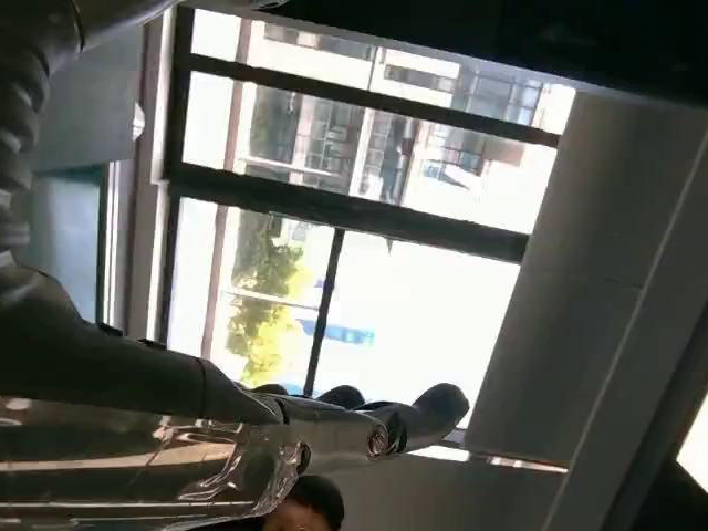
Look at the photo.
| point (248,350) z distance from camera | 302.2 centimeters |
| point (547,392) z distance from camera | 287.2 centimeters |
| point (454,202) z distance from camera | 274.9 centimeters |
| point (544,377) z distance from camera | 284.4 centimeters |
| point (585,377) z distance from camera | 283.3 centimeters |
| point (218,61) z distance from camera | 248.2 centimeters |
